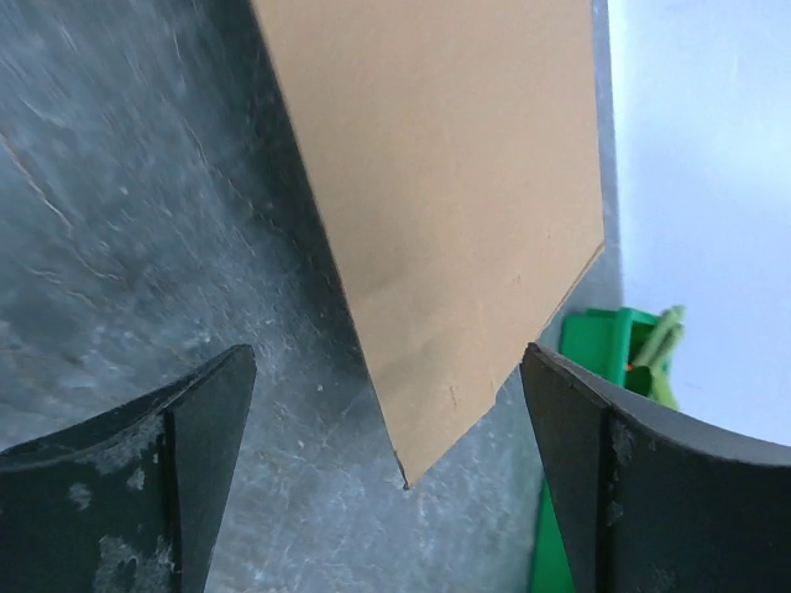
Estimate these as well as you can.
**Question:** Guess how far the cardboard seen at (443, 114) is from the lens. No need to be exact.
**Answer:** The camera is 0.17 metres from the cardboard seen at (443, 114).

**Question:** Must the jaws be moved left so they line up with the cardboard seen at (443, 114)? True or false?
**Answer:** False.

